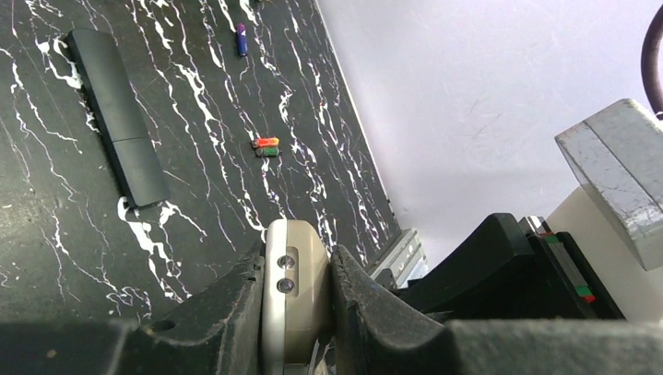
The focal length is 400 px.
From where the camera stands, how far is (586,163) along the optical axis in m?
0.13

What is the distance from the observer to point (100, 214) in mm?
290

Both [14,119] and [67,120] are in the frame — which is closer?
[14,119]

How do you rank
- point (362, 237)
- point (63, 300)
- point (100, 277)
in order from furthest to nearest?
point (362, 237)
point (100, 277)
point (63, 300)

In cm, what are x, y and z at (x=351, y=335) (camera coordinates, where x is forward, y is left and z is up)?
(7.6, -0.4, -2.9)

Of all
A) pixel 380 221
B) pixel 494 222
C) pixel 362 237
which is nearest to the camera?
pixel 494 222

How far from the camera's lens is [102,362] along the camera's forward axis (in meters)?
0.03

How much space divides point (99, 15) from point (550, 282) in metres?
0.39

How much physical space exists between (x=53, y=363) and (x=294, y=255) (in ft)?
0.31

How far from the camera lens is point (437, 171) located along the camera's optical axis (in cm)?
80.7

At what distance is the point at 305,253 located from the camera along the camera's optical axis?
0.12 metres

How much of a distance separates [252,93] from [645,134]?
43.8 cm

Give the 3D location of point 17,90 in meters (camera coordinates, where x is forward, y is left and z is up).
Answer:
(0.263, 0.219, 0.068)

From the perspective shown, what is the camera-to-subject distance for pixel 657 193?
11.3 cm

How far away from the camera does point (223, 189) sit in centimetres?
41.2

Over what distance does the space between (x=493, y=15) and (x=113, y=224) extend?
67.7cm

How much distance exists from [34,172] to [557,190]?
75.8cm

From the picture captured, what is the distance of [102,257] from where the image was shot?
282mm

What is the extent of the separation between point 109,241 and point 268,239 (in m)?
0.22

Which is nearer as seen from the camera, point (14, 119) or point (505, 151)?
point (14, 119)

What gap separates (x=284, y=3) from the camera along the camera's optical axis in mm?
648

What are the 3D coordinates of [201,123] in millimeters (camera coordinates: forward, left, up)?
(410, 136, 67)
